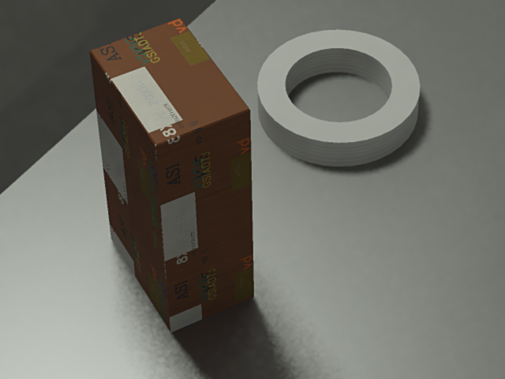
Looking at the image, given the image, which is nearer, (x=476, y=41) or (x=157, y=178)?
(x=157, y=178)

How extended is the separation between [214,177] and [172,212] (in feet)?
0.106

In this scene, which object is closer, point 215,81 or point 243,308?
point 215,81

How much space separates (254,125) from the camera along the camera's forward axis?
1.202 metres

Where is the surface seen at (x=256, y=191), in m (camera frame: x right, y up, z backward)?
(0.002, -0.001, -1.158)

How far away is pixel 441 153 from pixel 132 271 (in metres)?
0.237

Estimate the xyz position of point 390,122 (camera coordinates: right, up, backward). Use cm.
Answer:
(9.6, 4.6, -116.8)

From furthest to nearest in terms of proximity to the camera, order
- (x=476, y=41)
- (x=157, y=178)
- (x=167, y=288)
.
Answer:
(x=476, y=41) → (x=167, y=288) → (x=157, y=178)

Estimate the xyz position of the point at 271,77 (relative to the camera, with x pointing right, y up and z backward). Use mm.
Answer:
(13, 80, -1200)

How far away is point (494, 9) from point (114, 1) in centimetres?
39.6

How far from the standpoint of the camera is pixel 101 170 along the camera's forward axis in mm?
1173

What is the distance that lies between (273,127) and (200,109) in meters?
0.215

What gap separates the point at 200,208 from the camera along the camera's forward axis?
3.300 feet

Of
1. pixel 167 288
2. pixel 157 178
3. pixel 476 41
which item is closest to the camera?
pixel 157 178

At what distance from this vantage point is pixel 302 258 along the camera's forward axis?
111.7cm

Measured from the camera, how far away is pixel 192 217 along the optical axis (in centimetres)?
100.8

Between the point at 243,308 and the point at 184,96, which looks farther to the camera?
the point at 243,308

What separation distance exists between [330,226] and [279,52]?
0.499 ft

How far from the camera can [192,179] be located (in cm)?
98.4

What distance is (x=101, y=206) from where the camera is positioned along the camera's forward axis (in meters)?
1.151

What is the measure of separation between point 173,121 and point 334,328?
0.649 ft

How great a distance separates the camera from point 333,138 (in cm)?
115.8

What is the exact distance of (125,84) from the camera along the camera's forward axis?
0.983 m
